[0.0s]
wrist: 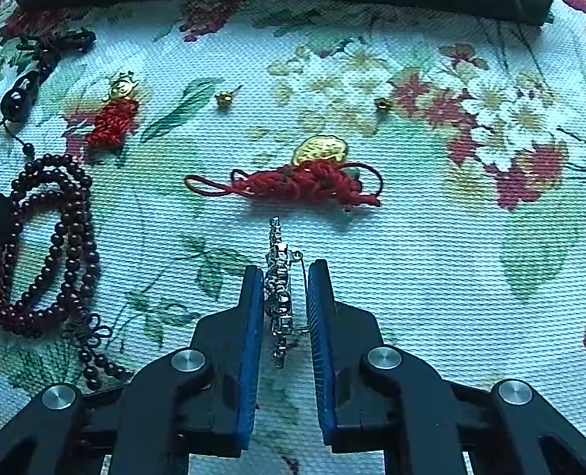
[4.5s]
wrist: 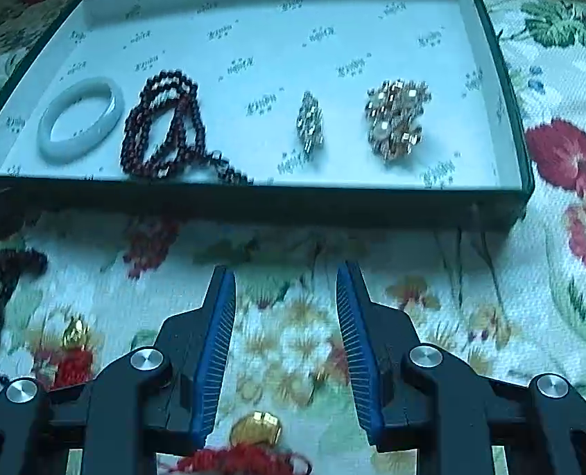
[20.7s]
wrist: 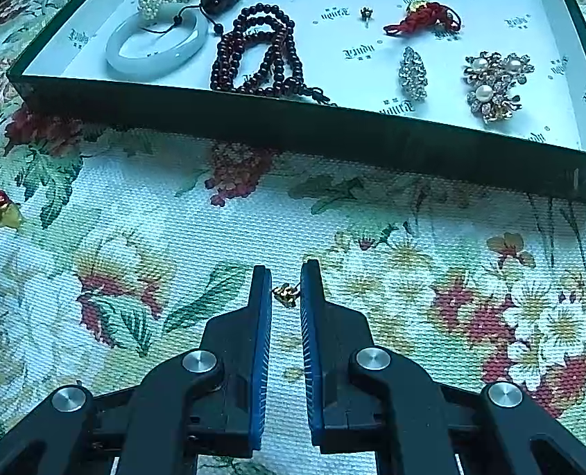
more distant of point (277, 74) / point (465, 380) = Point (277, 74)
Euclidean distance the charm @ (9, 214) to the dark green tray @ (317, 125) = 17.2 cm
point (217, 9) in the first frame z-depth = 19.6 cm
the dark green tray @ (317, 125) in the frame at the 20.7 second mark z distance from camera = 17.4 cm
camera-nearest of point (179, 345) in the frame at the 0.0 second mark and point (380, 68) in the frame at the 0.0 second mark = Point (179, 345) in the frame at the 0.0 second mark
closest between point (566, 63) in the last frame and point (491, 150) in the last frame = Point (491, 150) in the last frame
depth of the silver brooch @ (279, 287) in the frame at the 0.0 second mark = 12.7 cm
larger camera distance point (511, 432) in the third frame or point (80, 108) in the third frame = Point (80, 108) in the third frame
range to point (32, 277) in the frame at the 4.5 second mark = 21.0 cm
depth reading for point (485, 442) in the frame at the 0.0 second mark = 6.9 cm
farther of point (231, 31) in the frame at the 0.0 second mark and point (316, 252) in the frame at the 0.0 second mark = Point (231, 31) in the frame at the 0.0 second mark
